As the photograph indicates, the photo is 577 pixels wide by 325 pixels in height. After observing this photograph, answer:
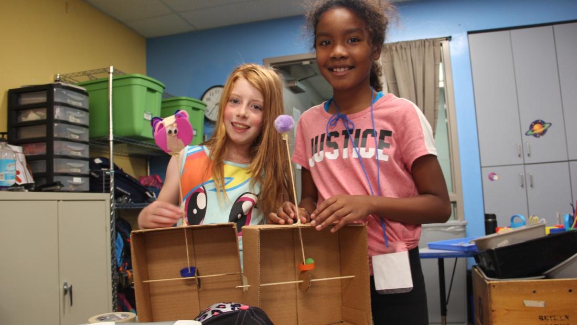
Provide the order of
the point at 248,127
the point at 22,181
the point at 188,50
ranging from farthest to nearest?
the point at 188,50 > the point at 22,181 > the point at 248,127

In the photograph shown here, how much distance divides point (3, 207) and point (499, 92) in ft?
12.1

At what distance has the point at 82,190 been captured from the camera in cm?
289

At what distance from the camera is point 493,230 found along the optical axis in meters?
2.61

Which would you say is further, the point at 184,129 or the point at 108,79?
the point at 108,79

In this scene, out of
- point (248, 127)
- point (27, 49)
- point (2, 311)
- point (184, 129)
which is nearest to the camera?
point (184, 129)

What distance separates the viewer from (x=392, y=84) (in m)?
3.89

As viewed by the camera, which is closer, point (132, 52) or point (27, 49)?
point (27, 49)

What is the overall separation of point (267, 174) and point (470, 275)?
2817mm

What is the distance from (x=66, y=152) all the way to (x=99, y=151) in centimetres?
90

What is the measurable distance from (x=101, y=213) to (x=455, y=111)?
9.79 feet

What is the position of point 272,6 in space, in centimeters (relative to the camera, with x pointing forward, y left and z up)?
(391, 14, 141)

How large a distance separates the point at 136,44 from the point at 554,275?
4.10 metres

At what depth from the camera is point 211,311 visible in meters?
0.67

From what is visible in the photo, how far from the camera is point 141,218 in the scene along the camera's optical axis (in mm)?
1028

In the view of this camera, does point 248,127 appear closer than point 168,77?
Yes

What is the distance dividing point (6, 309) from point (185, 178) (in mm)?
1412

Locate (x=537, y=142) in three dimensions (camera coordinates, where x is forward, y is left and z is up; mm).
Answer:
(3664, -2102, 168)

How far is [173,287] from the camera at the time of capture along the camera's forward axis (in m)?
0.96

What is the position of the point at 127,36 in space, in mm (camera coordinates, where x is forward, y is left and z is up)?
(4223, 1570, 1225)

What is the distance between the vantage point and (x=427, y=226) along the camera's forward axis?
3549mm

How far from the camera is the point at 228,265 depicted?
97cm

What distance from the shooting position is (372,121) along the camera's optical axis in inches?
40.4
